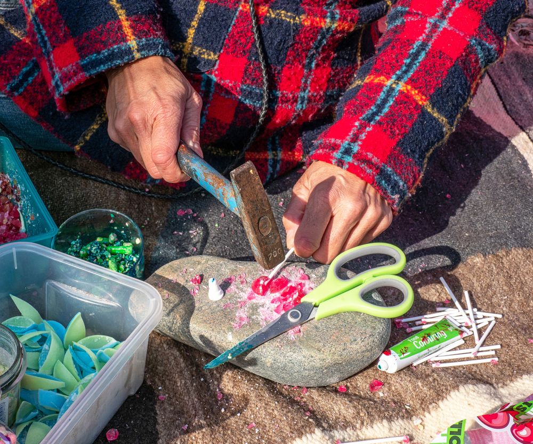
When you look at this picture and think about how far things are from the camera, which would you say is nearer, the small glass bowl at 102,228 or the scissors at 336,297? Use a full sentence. Between the small glass bowl at 102,228 and the scissors at 336,297, the one that comes first in depth is the scissors.
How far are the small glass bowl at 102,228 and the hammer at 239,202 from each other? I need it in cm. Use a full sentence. Taking depth into account, the small glass bowl at 102,228 and the hammer at 239,202 are 27.5 cm apart.
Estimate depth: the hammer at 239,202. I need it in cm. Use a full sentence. The camera is separated from the hammer at 239,202 by 69.6 cm.
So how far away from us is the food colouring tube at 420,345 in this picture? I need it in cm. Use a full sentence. In this image, the depth of the food colouring tube at 420,345 is roughly 81.2 cm.
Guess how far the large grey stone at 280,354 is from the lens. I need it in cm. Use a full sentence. In camera coordinates, the large grey stone at 280,354 has a depth of 77.5 cm.
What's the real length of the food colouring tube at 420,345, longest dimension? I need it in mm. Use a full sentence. The longest measurement of the food colouring tube at 420,345 is around 90 mm.
